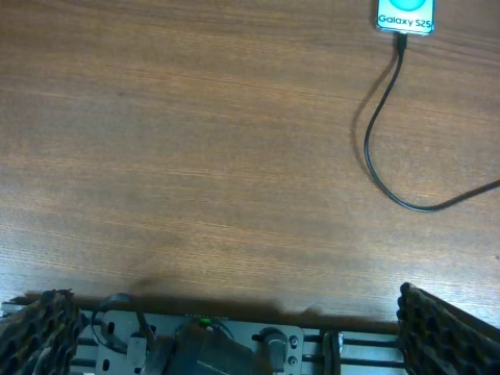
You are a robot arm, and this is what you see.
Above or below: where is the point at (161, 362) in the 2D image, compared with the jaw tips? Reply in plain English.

In the 2D image, the point at (161, 362) is below the jaw tips.

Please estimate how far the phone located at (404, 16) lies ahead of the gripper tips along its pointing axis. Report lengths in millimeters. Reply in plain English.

381 millimeters from the fingertips.

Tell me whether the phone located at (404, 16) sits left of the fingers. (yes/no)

No

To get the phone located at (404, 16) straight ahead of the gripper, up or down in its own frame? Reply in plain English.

It's up.

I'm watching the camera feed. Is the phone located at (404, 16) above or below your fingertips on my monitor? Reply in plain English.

The phone located at (404, 16) appears above the fingertips in the picture.

